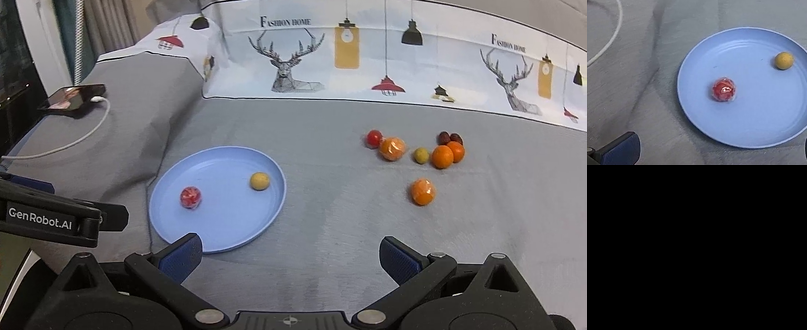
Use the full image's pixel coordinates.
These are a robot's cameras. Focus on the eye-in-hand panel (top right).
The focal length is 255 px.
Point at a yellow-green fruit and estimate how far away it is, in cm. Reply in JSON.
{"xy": [783, 61], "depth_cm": 36.7}
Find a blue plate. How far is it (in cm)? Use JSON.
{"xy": [766, 128], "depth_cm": 32.2}
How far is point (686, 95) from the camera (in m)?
0.339
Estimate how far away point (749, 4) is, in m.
0.481
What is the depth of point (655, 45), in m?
0.356
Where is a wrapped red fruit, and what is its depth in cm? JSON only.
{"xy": [723, 90], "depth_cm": 33.3}
